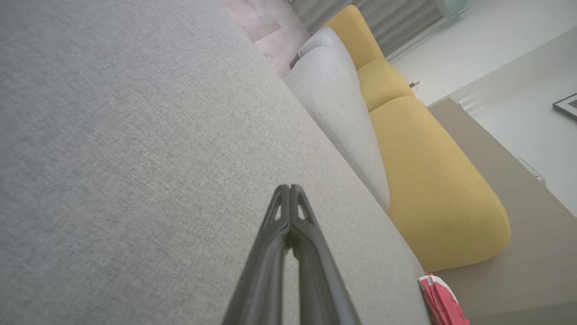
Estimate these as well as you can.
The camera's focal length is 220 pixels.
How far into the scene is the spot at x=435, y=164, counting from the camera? 95 cm.
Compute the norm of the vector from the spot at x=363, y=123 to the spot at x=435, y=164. Around 36 cm, point to point.
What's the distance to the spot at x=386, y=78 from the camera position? Somewhere near 191 cm.
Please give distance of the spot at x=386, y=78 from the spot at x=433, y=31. approx 185 cm
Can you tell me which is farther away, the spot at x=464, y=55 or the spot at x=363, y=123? The spot at x=464, y=55 is deeper.
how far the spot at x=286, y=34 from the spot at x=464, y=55 Estimated: 172 cm.
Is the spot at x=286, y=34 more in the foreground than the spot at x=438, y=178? no
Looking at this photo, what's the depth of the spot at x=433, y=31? 291 cm, roughly.
